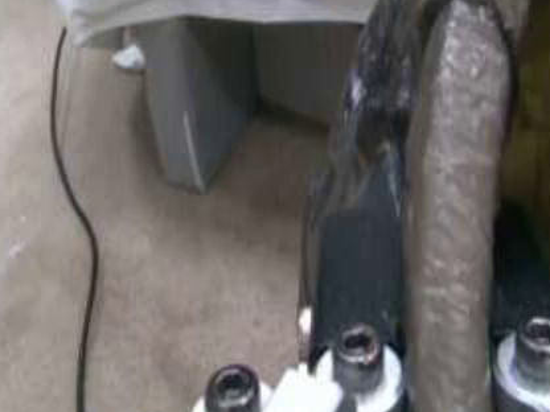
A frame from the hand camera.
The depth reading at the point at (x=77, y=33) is 0.601 m.
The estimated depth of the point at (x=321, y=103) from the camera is 0.784 m.
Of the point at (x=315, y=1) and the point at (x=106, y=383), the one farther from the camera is the point at (x=106, y=383).
